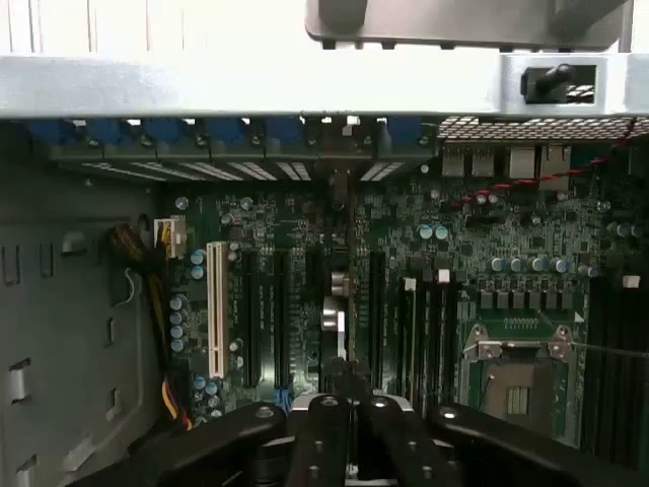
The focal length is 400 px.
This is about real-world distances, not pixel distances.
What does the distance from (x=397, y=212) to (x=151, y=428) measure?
0.675 ft

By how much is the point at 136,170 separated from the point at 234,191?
7.9cm

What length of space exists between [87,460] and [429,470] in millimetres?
181

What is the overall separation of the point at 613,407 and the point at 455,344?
4.48 inches

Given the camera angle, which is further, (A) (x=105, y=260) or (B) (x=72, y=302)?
(A) (x=105, y=260)

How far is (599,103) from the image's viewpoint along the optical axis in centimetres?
10.5

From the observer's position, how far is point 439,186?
0.25 meters

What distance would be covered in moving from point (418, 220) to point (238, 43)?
0.547 feet

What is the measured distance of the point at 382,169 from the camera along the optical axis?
188 millimetres

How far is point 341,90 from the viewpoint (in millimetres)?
104

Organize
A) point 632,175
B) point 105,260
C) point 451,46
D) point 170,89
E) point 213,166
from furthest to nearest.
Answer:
point 451,46 > point 632,175 > point 105,260 > point 213,166 > point 170,89

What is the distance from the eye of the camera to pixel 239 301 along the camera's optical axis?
26.1 cm

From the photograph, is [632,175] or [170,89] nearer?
[170,89]

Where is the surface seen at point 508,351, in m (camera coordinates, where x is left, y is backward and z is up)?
(-0.121, -0.259, -0.067)

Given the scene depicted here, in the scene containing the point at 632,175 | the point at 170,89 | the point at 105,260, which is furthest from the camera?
the point at 632,175

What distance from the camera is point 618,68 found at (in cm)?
10.4

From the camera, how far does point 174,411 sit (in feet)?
0.74

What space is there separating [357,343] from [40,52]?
286mm

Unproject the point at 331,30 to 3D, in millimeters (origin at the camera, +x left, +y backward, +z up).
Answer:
(-5, -261, 143)

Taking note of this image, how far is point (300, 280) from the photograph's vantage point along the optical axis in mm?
259

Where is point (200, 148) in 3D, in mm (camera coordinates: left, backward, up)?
(45, -146, 37)

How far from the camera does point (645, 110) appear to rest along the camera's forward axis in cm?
10.4

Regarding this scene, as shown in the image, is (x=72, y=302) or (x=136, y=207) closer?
(x=72, y=302)
